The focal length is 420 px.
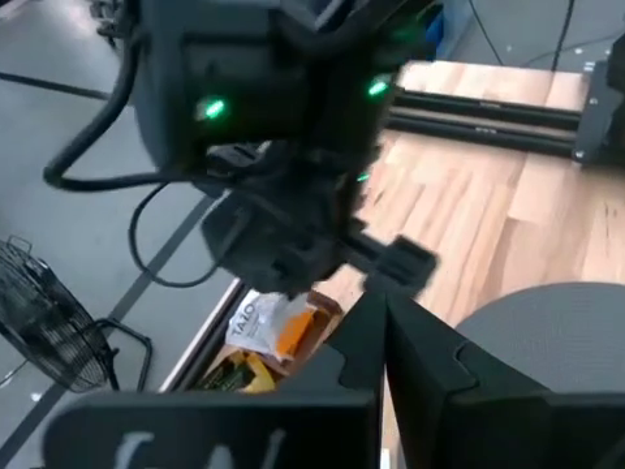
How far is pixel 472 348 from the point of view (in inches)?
2.75

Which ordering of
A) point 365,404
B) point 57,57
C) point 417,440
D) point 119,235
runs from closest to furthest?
1. point 365,404
2. point 417,440
3. point 119,235
4. point 57,57

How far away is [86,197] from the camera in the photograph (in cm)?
214.0

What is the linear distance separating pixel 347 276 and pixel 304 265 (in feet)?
0.947

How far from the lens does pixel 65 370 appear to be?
4.344 feet

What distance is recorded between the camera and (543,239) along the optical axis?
1.522ft

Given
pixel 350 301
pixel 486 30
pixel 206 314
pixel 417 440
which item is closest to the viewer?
pixel 417 440

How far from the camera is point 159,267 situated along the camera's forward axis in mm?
1728

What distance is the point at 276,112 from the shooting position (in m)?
0.195

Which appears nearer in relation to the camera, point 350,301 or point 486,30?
point 350,301

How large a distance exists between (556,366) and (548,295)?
7.7cm

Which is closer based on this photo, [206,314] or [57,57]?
[206,314]

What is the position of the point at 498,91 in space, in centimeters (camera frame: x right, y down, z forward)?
(28.6, -22.0, 62.7)

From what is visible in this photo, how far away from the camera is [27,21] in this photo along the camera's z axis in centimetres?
379.3

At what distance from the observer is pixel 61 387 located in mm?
1489

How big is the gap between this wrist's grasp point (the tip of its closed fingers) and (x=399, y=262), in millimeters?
153

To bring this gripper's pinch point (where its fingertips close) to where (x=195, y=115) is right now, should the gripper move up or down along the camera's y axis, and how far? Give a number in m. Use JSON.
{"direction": "up", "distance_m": 0.069}

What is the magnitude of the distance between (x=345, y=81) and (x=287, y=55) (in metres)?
0.033

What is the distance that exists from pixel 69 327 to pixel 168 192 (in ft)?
2.899

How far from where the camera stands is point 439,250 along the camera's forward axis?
0.492 meters

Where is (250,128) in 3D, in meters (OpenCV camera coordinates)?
(-0.028, -0.048, 0.195)

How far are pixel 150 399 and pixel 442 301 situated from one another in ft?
1.474

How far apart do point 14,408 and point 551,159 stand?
1767 millimetres

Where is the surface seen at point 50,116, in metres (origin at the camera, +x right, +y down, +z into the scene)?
(-1.607, -0.726, 2.717)

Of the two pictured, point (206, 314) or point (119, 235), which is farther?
point (119, 235)

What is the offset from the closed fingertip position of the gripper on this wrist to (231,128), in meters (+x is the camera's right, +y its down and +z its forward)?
(-0.054, -0.067, 0.081)

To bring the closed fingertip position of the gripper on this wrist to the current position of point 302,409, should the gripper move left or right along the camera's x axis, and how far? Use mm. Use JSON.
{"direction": "left", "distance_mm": 20}
